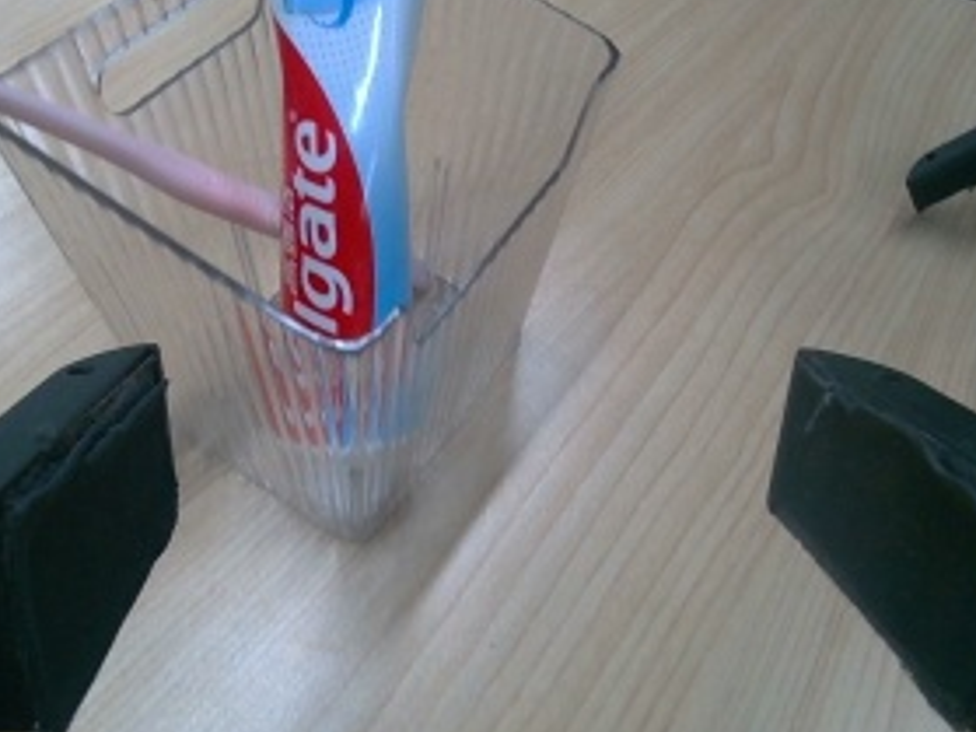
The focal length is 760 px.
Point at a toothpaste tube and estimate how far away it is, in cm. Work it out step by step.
Location: (348, 22)
Edge pixels: (285, 159), (404, 159)
Span in the image = 404 - 285 = 119 px
Real span ≈ 2.7 cm
Depth = focal length × real span / span in the image = 760 × 2.7 / 119 = 17.2 cm
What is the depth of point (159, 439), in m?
0.10
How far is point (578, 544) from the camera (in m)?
0.22
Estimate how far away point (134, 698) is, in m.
0.20
